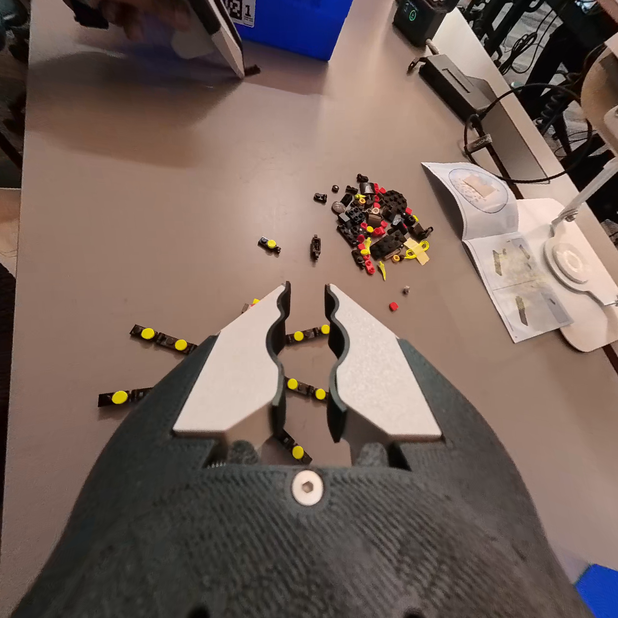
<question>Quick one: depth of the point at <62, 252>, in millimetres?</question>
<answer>Approx. 197 mm.</answer>
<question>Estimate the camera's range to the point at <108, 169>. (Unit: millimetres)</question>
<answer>Approx. 230 mm.</answer>
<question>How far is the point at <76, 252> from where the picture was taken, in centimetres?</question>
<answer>Approx. 20.0 cm.</answer>
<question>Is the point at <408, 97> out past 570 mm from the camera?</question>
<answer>No.</answer>
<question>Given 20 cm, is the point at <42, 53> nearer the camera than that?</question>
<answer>No.</answer>
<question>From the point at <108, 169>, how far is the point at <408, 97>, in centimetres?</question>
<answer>Approx. 43.8 cm.</answer>
